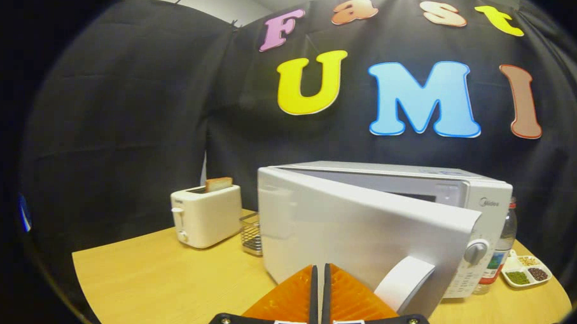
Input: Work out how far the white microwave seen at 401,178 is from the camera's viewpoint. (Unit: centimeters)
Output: Somewhere near 25.7cm.
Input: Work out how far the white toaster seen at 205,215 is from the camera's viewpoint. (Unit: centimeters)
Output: Somewhere near 49.4cm.
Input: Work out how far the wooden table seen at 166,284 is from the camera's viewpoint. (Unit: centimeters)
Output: Somewhere near 30.6cm.
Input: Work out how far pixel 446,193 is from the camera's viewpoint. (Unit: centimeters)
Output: Somewhere near 22.1cm.
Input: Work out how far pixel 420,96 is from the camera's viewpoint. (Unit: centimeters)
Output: Somewhere near 51.3cm.
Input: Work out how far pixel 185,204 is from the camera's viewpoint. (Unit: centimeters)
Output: Somewhere near 47.3cm.
